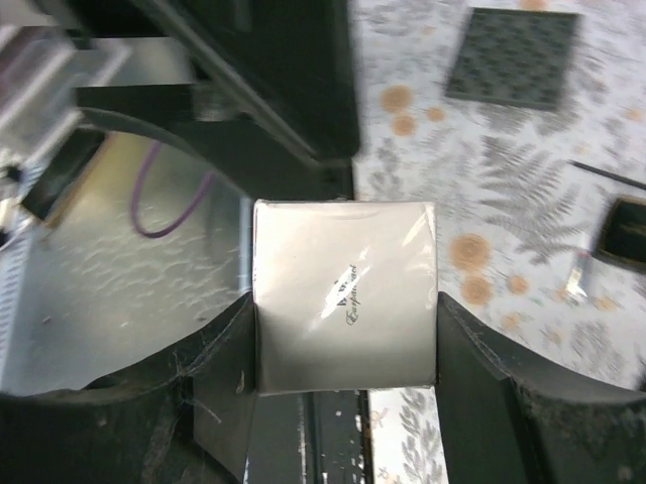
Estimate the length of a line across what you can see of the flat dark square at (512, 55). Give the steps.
True size ~ 12.4 cm
Endpoints: (459, 49), (569, 63)
Apparent size = sqrt((569 - 459)**2 + (63 - 49)**2) = 111 px
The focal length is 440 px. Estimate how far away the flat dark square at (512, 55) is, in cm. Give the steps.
Depth = focal length * true size / apparent size = 440 * 12.4 / 111 = 49.2 cm
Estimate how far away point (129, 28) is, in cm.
17.2
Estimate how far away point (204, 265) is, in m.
0.522
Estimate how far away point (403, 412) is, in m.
0.415
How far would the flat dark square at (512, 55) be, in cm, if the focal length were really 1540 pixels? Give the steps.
Depth = focal length * true size / apparent size = 1540 * 12.4 / 111 = 172.0 cm
